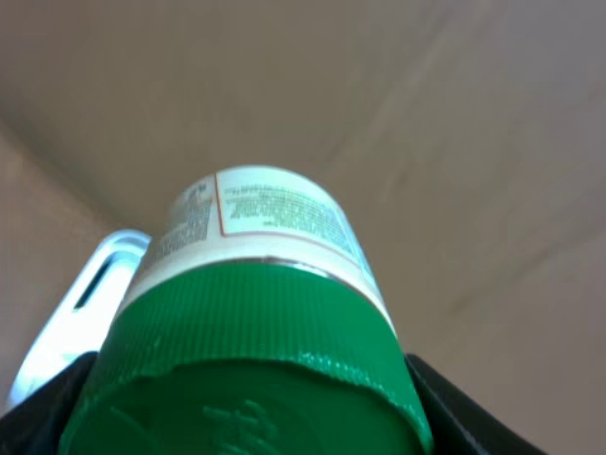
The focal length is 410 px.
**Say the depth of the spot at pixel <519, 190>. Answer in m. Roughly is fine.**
roughly 0.25 m

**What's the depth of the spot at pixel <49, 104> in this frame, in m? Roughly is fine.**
roughly 0.36 m

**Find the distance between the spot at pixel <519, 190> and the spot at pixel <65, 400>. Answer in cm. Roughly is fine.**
roughly 26 cm

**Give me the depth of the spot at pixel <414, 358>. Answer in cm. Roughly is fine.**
roughly 9 cm

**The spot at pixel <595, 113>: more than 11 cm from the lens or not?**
yes

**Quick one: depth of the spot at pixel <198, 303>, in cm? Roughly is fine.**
roughly 7 cm

